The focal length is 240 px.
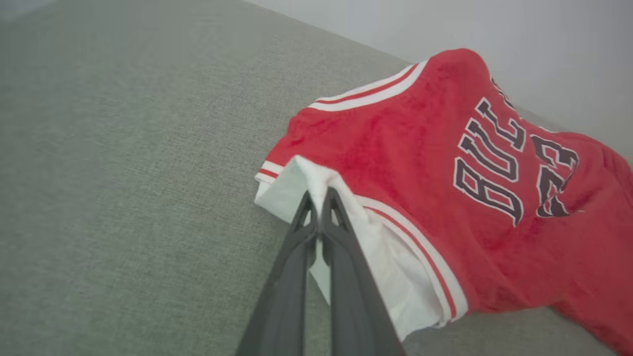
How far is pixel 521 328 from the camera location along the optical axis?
0.543ft

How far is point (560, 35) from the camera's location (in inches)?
17.80

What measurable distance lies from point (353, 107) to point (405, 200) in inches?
3.15

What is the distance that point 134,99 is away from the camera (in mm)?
178

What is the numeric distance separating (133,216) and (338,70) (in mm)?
242

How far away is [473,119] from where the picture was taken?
0.20 meters

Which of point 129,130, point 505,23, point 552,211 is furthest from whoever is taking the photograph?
point 505,23

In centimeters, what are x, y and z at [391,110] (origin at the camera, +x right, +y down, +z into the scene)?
(5.8, -6.0, 18.4)

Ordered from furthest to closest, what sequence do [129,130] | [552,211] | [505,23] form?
[505,23] > [552,211] > [129,130]

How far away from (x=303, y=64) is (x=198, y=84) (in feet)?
0.38

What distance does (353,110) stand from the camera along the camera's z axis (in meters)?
0.18

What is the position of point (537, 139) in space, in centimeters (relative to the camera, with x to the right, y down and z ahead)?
(21.9, -4.9, 22.9)

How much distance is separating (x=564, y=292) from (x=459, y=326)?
0.09 m

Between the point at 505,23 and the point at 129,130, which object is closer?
the point at 129,130

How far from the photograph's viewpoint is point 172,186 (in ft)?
0.49

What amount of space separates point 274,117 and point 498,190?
7.61 inches

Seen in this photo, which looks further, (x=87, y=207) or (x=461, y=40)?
(x=461, y=40)

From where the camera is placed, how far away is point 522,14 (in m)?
0.44

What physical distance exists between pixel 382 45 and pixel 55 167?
1.884ft

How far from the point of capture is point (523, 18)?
44.4 centimetres

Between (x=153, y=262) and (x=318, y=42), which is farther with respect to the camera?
(x=318, y=42)

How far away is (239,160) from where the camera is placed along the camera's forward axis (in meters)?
0.17

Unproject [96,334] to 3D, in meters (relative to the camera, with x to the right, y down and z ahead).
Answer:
(-0.110, 0.073, 0.111)
